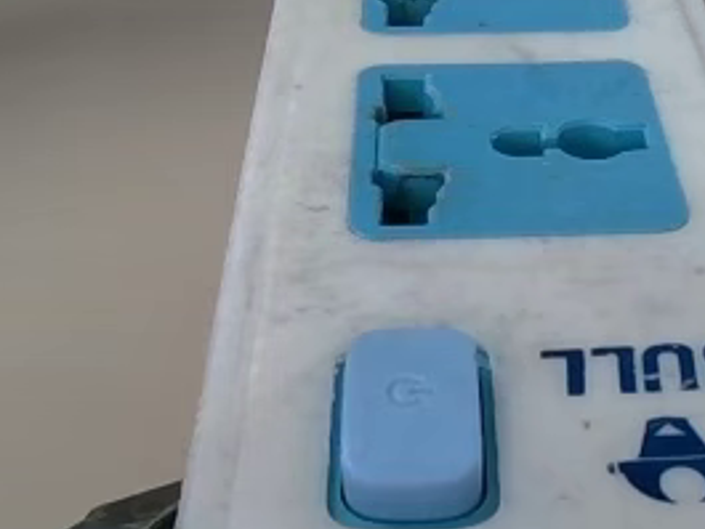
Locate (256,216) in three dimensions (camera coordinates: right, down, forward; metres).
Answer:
(-0.009, -0.004, 0.100)

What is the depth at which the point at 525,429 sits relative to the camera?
0.257 feet

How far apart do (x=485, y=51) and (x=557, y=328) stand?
0.156 feet

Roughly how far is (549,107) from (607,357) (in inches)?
1.52

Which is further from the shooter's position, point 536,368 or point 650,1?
point 650,1

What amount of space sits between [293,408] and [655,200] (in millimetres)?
42

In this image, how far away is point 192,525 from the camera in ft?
0.243

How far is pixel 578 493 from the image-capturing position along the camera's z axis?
0.241 ft

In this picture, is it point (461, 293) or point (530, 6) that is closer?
point (461, 293)

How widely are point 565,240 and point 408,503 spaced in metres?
0.034

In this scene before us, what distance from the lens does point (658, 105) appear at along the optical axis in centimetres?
11.3

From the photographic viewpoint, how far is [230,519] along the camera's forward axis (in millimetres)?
73

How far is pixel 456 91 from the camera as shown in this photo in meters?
0.117

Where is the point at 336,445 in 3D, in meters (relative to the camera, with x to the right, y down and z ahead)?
(-0.001, 0.013, 0.077)

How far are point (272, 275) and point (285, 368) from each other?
1.2cm

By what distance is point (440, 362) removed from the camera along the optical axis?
0.260ft

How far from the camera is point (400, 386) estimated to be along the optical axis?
77 mm

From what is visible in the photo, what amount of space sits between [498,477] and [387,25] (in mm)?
71

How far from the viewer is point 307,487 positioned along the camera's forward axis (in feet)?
0.245

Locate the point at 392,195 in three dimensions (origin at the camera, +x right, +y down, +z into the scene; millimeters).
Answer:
(4, -7, 105)
